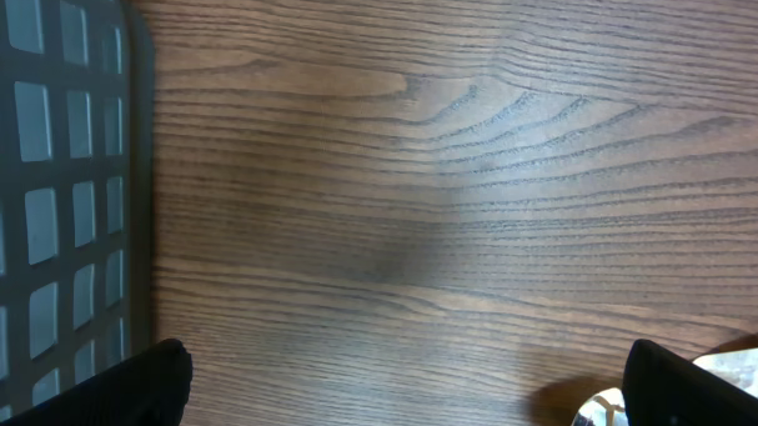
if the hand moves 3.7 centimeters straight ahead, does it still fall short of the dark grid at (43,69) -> yes
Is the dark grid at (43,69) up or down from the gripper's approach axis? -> up
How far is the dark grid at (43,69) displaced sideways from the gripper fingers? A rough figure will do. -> left by 5 inches
